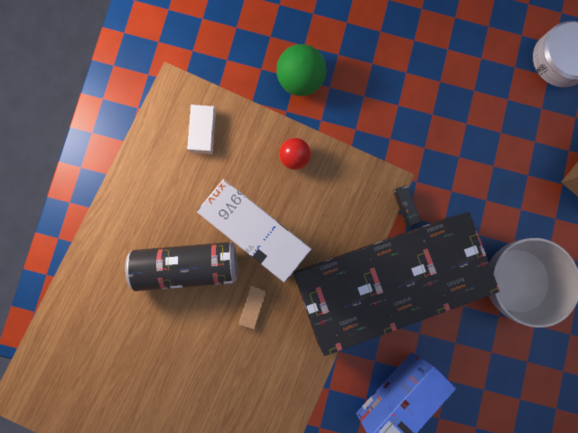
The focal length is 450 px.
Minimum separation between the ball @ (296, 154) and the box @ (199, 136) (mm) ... 92
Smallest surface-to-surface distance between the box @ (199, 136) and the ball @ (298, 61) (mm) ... 93
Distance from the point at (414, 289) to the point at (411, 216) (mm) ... 110
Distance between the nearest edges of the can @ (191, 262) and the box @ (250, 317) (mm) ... 22
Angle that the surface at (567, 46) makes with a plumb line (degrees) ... 90
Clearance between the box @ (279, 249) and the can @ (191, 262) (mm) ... 6
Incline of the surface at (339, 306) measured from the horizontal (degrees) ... 0
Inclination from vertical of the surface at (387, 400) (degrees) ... 0
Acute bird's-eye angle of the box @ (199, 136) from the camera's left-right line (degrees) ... 87
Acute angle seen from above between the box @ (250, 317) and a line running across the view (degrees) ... 72
